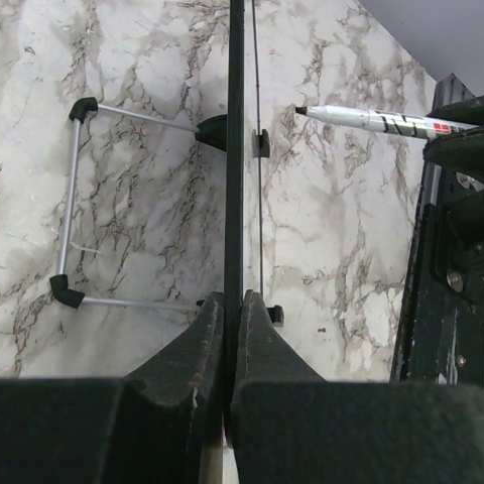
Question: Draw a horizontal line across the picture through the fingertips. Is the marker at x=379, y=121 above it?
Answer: Yes

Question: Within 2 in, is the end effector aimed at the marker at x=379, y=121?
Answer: No

